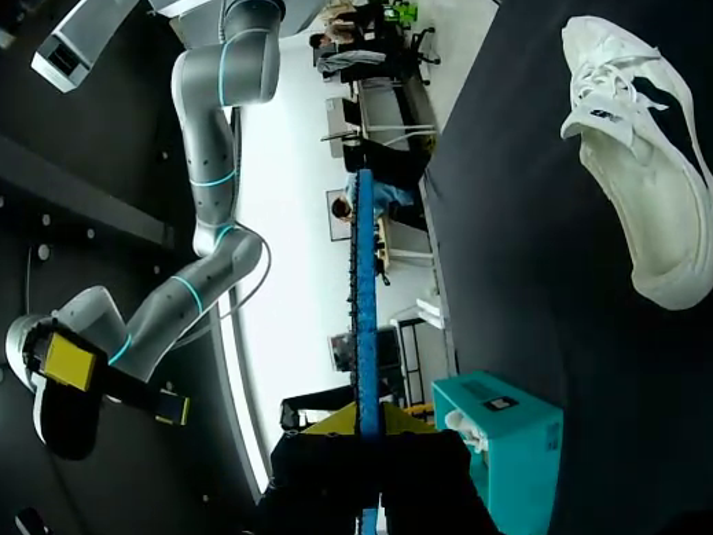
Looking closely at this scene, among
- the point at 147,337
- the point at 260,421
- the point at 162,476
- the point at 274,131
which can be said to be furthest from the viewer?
the point at 274,131

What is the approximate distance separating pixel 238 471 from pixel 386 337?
242.2cm

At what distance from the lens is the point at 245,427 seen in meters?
2.65

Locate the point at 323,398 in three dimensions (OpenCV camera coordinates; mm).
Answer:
(-285, 1079, 2234)

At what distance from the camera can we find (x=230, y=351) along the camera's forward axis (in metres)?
2.85

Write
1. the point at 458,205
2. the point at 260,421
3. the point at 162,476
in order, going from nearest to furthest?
the point at 458,205 → the point at 162,476 → the point at 260,421

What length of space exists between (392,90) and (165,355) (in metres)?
4.64

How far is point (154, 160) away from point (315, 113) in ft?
7.22

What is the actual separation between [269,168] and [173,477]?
12.638 ft

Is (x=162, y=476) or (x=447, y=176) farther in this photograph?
(x=162, y=476)

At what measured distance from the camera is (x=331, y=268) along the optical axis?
3.28 metres

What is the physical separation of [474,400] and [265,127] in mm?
4060

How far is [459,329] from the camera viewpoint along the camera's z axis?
838mm

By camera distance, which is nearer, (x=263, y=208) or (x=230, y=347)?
(x=230, y=347)

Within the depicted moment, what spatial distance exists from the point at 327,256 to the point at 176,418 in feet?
10.34

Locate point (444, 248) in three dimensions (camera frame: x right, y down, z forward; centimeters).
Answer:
(28.0, -6.4, 89.9)

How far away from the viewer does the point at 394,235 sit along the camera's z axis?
3231 mm

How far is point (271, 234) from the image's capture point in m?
3.35

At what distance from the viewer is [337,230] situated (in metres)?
3.27

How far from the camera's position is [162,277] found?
2.84m

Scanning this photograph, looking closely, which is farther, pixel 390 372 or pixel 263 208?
pixel 263 208

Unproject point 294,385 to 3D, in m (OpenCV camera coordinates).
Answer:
(-0.730, 1.352, 3.110)

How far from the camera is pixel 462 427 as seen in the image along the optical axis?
1.747 feet
